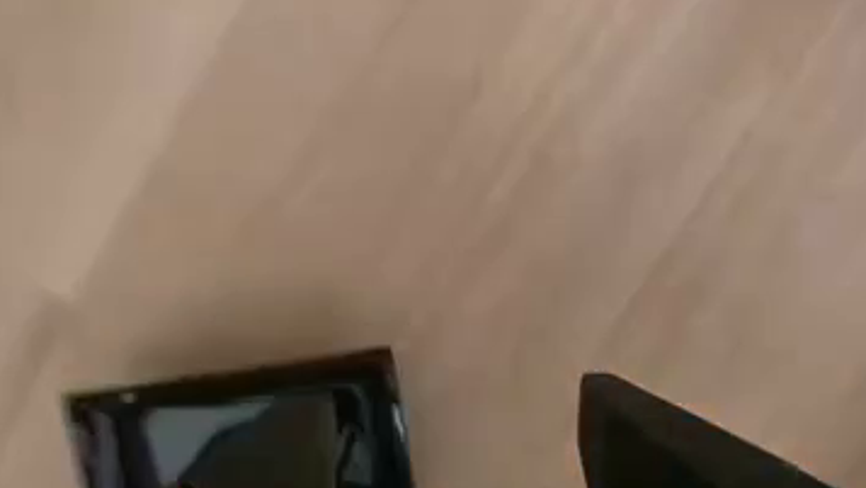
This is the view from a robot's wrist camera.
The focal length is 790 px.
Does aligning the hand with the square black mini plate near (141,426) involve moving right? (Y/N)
N
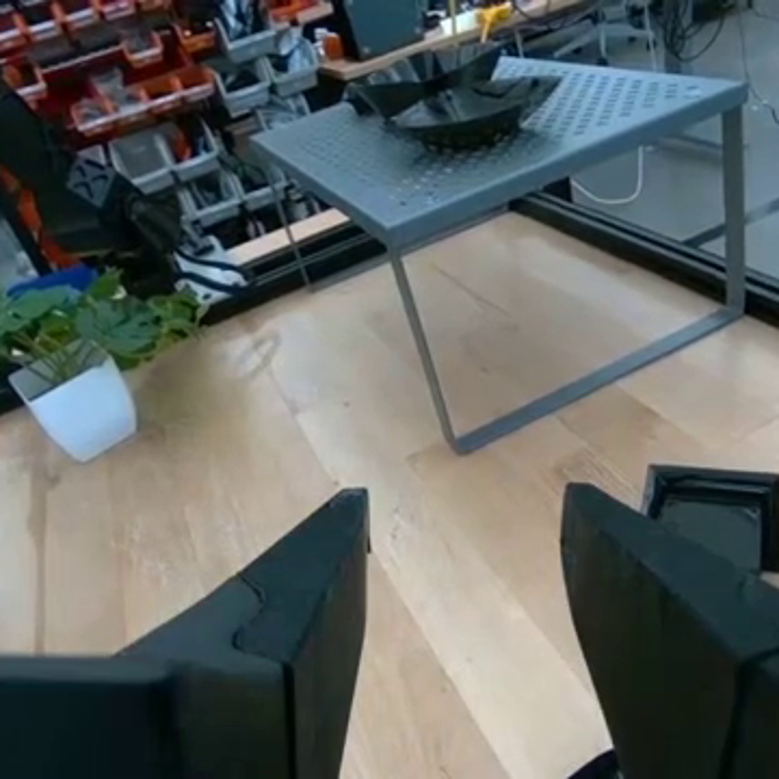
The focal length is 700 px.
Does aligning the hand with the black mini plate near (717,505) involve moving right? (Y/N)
Y
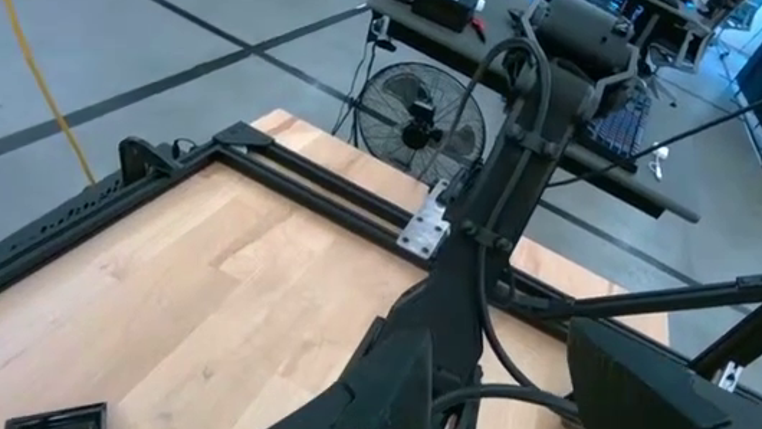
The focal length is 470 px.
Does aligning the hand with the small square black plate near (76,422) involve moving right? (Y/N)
N
